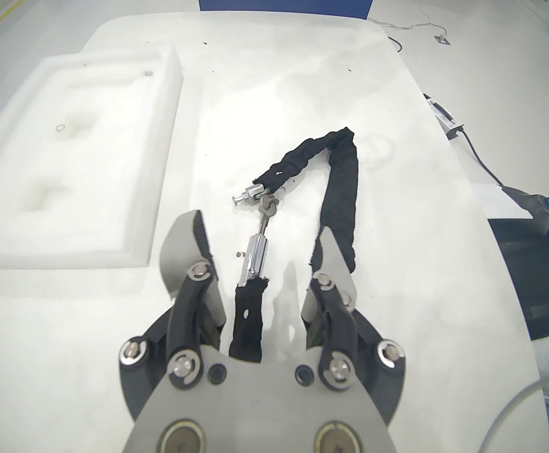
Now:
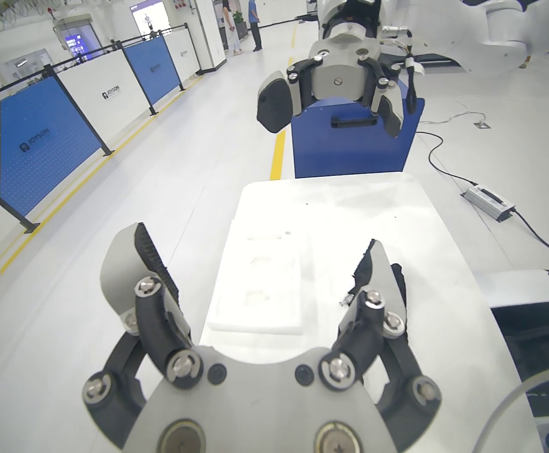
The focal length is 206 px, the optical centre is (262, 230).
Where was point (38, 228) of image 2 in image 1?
out of view
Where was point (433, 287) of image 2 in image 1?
[402, 174]
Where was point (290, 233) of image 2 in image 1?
[152, 74]
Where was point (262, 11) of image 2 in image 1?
out of view
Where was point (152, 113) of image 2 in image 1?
out of view
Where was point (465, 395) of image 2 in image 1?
[450, 362]
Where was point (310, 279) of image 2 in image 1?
[185, 162]
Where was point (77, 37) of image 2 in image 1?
out of view
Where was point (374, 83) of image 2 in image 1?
out of view
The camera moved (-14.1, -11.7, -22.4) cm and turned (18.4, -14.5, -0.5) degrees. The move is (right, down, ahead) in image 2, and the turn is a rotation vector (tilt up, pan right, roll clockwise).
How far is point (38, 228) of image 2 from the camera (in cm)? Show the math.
Match in image 1: out of view, so can't triangulate
Estimated depth ≈ 197.2 cm
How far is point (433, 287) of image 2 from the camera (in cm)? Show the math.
Match in image 1: (402, 174)
Lens distortion: too large to triangulate
Estimated depth ≈ 42.9 cm
